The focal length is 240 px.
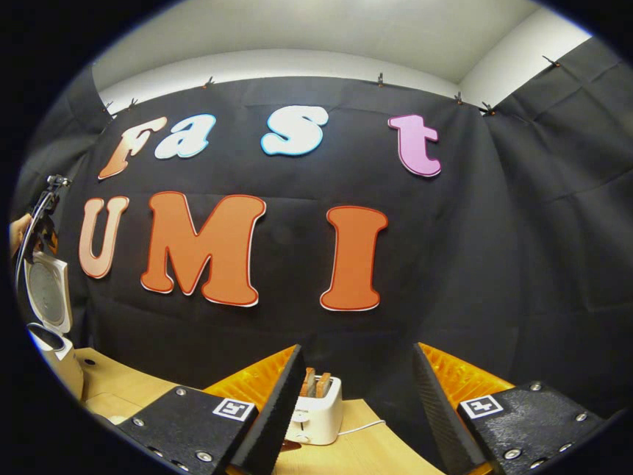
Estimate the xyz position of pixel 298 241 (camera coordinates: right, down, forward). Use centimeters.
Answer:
(-4.4, 1.1, 56.0)

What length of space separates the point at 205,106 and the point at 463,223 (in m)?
1.013

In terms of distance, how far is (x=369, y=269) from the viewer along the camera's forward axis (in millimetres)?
566

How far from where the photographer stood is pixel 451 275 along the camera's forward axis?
0.551 meters

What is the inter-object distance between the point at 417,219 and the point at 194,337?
2.329ft

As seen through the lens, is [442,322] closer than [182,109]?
Yes

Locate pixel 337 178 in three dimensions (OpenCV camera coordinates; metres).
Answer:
(0.054, -0.180, 0.611)

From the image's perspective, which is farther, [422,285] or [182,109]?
[182,109]

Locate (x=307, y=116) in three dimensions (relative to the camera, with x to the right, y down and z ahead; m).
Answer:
(-0.045, -0.451, 0.682)

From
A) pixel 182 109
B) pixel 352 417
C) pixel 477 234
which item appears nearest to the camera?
pixel 352 417

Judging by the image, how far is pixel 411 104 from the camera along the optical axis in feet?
2.486

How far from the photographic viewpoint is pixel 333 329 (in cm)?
54.2

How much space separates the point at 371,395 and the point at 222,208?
0.731 meters

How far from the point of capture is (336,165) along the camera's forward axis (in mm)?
622

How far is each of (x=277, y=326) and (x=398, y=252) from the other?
0.374 meters

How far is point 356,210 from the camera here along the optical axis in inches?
23.21

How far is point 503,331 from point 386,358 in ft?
1.145

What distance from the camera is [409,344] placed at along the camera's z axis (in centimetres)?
54.2

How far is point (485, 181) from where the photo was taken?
0.619m

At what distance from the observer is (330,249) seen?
0.566 meters

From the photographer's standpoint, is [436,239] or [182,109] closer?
[436,239]

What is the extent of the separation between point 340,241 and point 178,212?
17.15 inches

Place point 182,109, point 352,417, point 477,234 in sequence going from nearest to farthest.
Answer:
point 352,417 → point 477,234 → point 182,109
